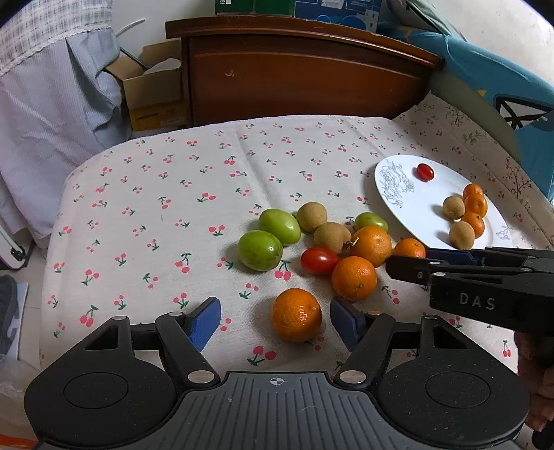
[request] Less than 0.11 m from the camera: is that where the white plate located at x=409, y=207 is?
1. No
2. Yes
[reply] 1
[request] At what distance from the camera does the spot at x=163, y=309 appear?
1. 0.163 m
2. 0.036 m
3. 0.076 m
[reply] 1
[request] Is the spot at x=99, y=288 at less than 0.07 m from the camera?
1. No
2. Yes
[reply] 1
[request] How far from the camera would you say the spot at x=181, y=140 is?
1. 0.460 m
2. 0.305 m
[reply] 2
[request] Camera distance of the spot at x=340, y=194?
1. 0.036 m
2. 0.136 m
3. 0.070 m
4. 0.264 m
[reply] 4
